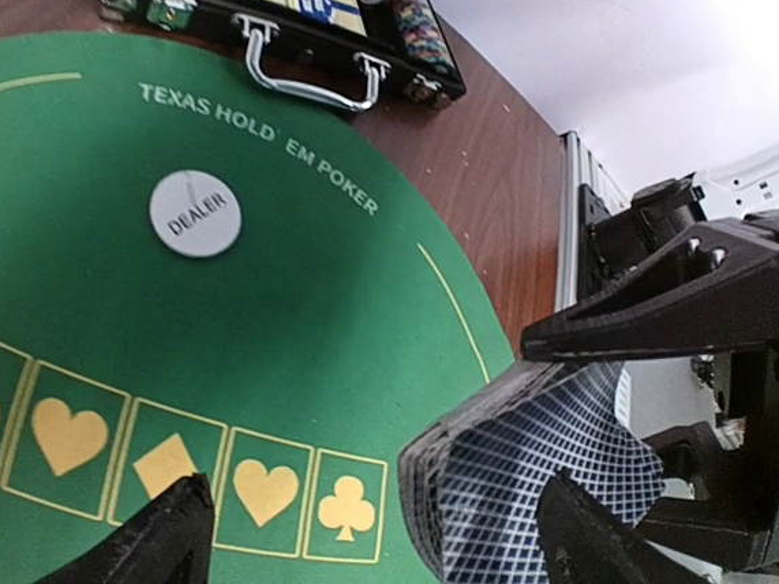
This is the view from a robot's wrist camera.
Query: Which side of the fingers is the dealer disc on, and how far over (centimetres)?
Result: 9.0 cm to the left
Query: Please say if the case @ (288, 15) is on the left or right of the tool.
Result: left
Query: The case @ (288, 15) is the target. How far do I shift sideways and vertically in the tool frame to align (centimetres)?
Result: 6.0 cm to the left, then 12.6 cm up
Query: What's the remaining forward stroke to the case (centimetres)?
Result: around 24.9 cm
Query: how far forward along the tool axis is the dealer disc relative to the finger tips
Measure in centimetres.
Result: around 14.3 cm
